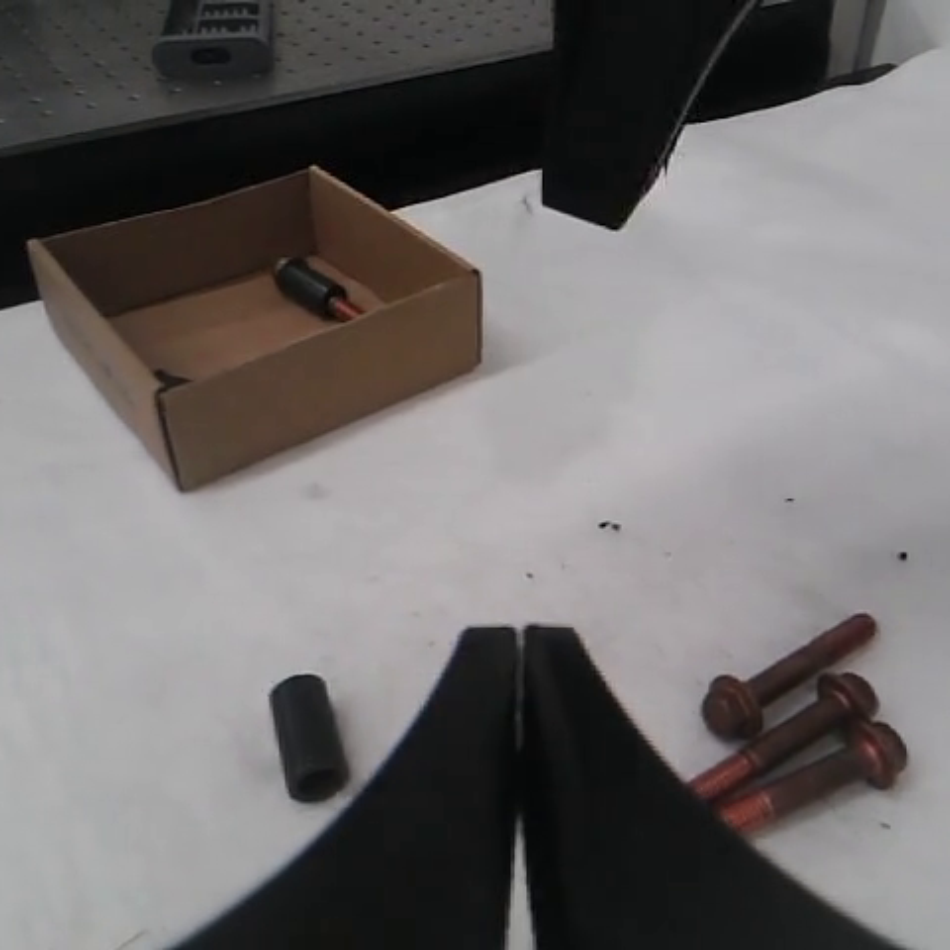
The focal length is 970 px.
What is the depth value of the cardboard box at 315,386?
0.397 m, roughly.
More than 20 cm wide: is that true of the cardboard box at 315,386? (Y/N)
N
